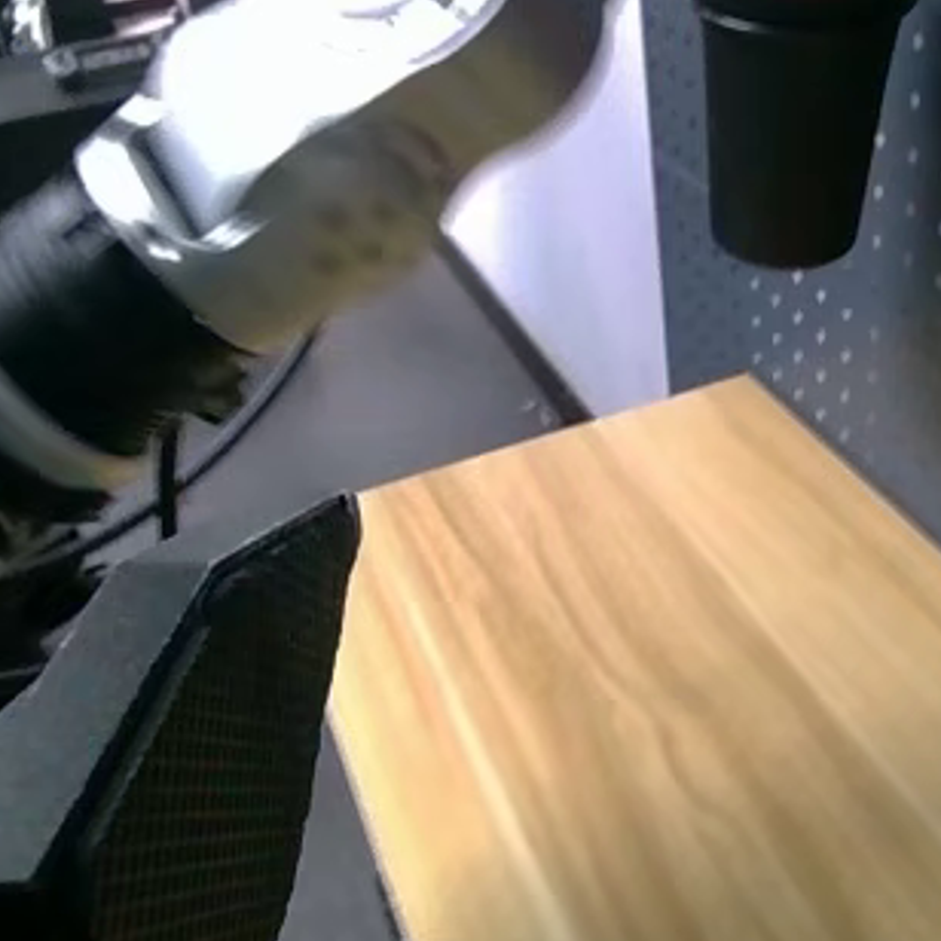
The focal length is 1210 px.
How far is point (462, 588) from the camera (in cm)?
60.0
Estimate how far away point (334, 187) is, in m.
0.247
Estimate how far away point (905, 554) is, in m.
0.589
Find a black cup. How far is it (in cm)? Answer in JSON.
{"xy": [792, 56], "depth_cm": 41.3}
